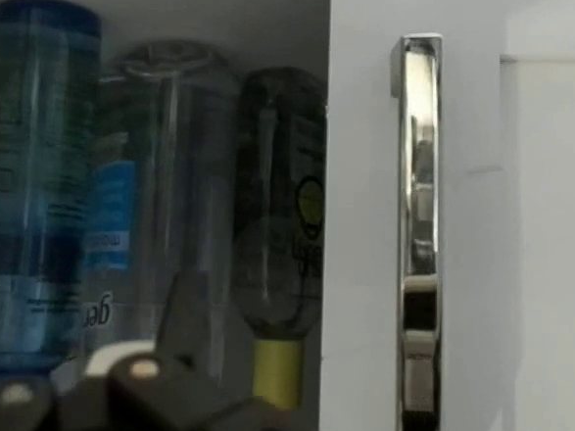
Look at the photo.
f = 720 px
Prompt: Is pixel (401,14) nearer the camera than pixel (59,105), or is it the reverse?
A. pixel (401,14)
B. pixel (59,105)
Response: A. pixel (401,14)

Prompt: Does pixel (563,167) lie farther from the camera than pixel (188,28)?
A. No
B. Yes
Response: A. No

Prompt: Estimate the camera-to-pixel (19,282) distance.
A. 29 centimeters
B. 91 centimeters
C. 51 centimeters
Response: A. 29 centimeters

